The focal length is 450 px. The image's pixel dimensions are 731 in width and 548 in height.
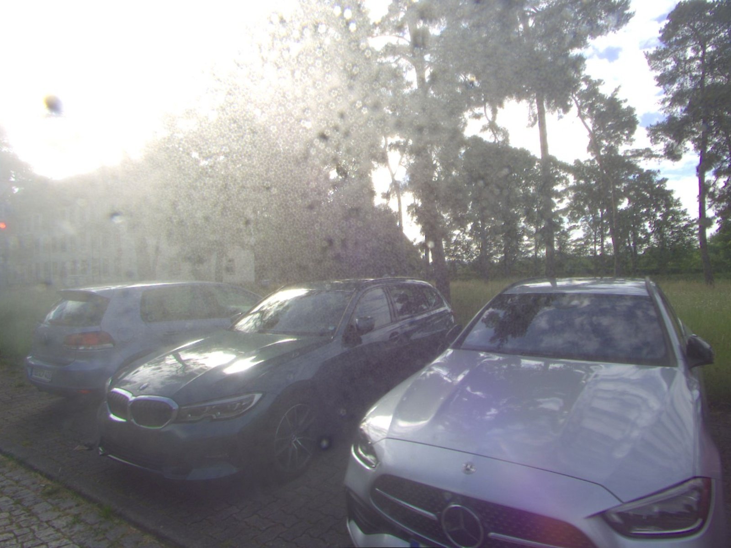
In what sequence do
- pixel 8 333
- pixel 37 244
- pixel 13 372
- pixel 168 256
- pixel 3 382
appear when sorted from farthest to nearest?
pixel 37 244
pixel 168 256
pixel 8 333
pixel 13 372
pixel 3 382

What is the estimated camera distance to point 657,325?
2.92 metres

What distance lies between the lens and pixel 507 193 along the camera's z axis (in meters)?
11.9

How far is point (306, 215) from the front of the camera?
82.0ft

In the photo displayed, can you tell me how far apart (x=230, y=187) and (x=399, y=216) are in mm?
17684

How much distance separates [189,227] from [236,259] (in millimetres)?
36876

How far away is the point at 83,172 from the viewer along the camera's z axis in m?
23.6

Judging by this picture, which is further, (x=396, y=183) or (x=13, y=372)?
(x=396, y=183)

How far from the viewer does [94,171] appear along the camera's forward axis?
2125 cm

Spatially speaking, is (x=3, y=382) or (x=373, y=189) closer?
(x=3, y=382)

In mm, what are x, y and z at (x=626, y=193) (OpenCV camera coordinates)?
(29165, -8676, 48578)

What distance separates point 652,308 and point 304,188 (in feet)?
23.1

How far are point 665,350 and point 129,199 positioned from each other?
902 inches

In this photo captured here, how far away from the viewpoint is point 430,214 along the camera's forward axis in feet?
39.5

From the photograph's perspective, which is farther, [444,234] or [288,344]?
[444,234]

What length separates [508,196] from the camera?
11867 millimetres

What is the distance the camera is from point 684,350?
273 centimetres

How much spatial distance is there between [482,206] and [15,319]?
144 feet

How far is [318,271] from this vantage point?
81.4 feet

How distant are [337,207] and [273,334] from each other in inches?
759

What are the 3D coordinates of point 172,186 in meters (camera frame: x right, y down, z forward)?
(-12.31, -5.37, 29.66)

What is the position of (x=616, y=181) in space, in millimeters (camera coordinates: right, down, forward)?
(27630, -9806, 47979)

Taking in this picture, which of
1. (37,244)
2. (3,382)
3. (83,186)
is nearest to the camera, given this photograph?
(3,382)
